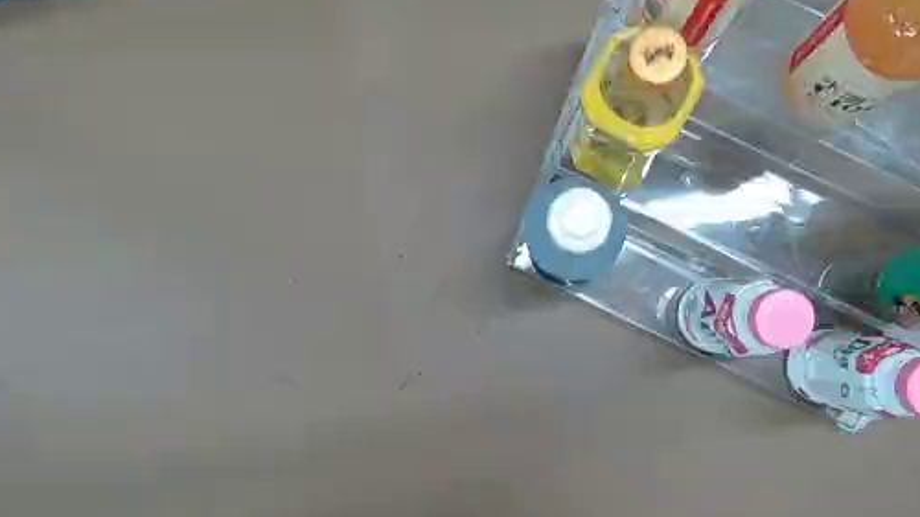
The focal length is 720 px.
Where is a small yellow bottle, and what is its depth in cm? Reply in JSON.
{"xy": [643, 91], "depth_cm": 35.8}
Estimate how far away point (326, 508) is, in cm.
67.8
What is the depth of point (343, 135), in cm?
66.1
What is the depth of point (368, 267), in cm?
66.6
